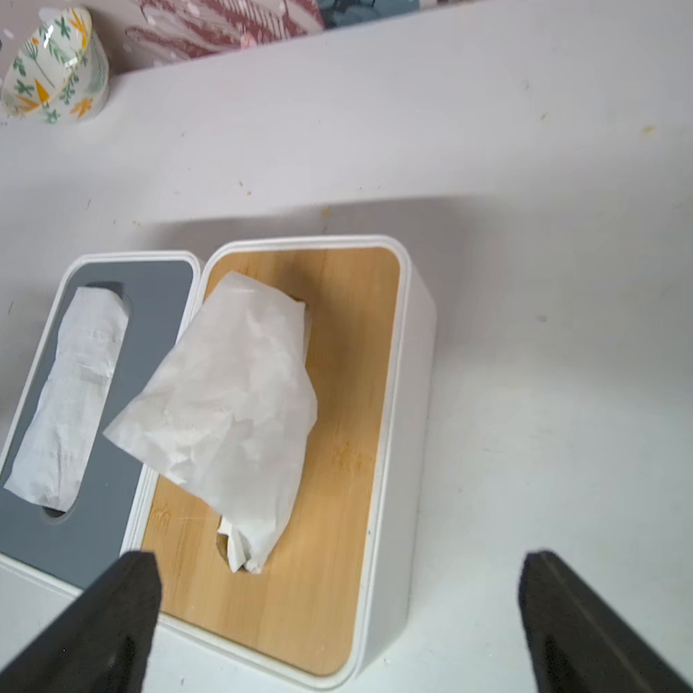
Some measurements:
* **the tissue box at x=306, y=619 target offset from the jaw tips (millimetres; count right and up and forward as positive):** -11, -95, 50
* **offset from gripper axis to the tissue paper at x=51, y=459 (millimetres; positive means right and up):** -159, -96
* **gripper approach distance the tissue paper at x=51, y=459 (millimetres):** 133
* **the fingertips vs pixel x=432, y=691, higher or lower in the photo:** higher
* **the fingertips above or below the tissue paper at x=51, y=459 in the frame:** below
